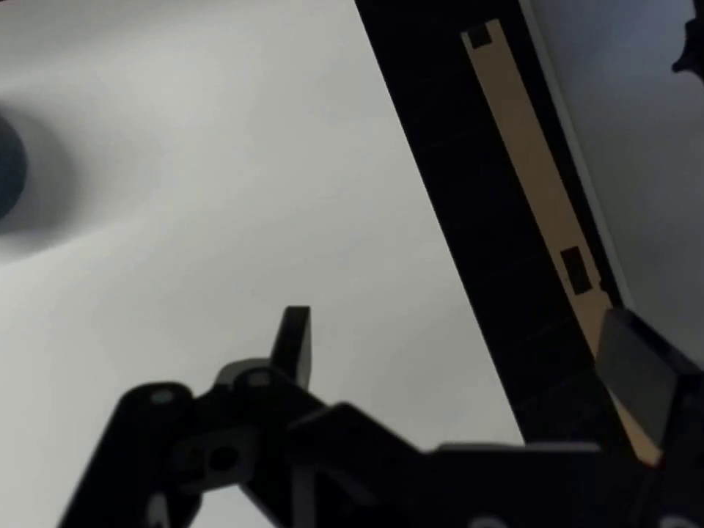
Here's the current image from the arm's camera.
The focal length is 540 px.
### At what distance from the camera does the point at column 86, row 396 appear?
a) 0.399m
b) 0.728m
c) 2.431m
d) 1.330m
a)

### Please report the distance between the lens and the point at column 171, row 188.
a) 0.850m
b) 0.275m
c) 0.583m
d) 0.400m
d)

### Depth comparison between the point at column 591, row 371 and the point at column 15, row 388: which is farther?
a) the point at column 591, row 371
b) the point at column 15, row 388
a)

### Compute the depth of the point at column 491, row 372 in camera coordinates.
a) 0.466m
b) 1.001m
a)

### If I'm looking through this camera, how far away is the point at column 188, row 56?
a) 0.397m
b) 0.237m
a)

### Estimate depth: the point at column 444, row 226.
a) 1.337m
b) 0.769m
a)

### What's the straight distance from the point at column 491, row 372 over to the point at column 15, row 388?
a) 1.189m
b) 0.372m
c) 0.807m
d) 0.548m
b)

